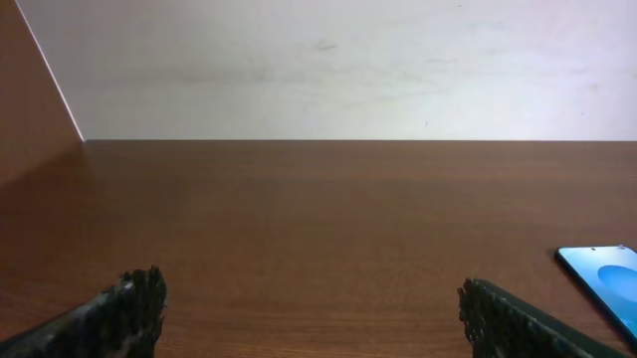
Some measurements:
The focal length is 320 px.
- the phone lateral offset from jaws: 281 mm right
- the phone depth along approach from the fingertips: 179 mm
